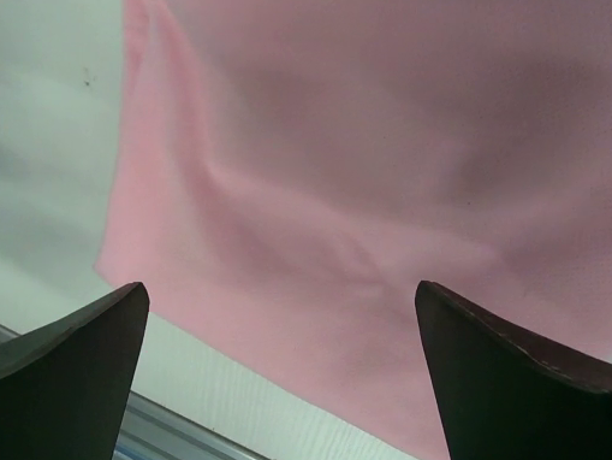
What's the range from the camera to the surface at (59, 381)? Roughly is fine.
The camera is 4 in from the surface at (59, 381).
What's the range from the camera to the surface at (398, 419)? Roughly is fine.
The camera is 10 in from the surface at (398, 419).
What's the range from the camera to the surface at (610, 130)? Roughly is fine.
The camera is 7 in from the surface at (610, 130).
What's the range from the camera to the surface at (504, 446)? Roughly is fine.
The camera is 4 in from the surface at (504, 446).
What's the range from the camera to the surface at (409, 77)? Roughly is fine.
The camera is 7 in from the surface at (409, 77).
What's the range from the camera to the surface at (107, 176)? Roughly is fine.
The camera is 10 in from the surface at (107, 176).
